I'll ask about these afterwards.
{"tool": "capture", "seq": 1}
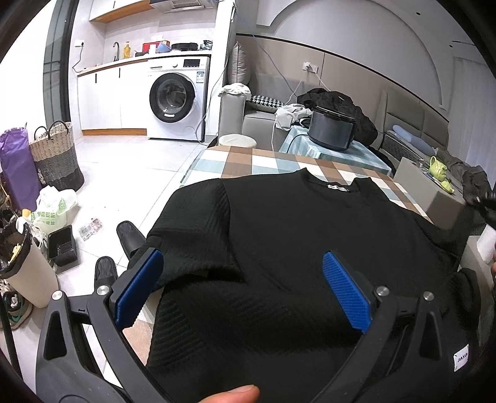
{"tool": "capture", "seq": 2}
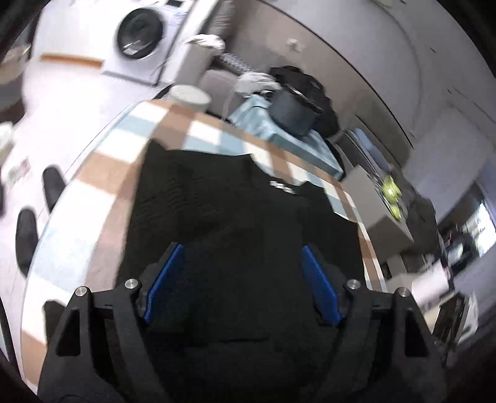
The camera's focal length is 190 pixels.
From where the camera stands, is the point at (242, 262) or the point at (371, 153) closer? the point at (242, 262)
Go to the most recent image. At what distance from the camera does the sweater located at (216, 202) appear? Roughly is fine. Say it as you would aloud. thirty-two centimetres
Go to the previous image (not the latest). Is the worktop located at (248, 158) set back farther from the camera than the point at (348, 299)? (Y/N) Y
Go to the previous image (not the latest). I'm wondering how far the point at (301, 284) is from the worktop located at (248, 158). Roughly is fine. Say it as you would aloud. forty-seven centimetres
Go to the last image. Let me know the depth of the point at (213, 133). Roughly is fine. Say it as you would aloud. forty-six centimetres
